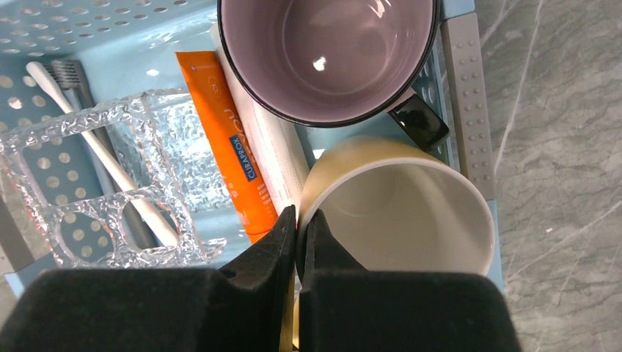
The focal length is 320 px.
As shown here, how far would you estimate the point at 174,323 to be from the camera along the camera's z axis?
0.03 meters

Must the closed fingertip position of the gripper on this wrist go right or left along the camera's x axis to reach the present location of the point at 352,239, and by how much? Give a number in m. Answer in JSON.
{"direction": "right", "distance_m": 0.027}

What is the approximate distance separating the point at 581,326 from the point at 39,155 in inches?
16.58

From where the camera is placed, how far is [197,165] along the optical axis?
25.1 cm

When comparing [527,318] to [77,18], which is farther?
[527,318]

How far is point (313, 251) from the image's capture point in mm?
92

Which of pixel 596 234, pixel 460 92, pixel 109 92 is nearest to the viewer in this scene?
pixel 460 92

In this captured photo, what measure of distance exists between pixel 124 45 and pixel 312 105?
0.17m

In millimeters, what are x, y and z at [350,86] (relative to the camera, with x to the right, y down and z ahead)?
(22, -59, 212)

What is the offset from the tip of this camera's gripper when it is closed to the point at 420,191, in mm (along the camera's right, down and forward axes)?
(64, -9, 30)

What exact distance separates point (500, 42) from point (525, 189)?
100mm

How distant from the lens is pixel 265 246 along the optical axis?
95 millimetres

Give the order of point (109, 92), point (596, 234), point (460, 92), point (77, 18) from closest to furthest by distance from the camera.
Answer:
point (460, 92), point (77, 18), point (596, 234), point (109, 92)

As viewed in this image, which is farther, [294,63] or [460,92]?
[294,63]

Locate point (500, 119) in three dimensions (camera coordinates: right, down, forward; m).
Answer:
(0.121, -0.037, 0.208)

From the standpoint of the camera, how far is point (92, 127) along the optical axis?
0.559 ft

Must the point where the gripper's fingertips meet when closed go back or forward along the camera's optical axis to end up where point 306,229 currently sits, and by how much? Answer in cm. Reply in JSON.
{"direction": "back", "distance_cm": 3.4}

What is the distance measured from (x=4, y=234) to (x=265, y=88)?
0.20m

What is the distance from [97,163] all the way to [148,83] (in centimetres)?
8.4

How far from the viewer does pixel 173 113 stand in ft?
0.79

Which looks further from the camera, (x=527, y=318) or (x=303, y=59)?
(x=527, y=318)

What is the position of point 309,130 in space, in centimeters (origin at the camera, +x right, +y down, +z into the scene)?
(-0.5, -3.1, 22.9)

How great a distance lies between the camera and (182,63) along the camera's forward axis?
18.5 centimetres

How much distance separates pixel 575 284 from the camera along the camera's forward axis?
0.23 m

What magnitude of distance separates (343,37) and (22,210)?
0.24 metres

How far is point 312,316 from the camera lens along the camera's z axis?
0.03 metres

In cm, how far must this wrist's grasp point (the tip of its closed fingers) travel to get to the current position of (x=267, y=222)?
8.6
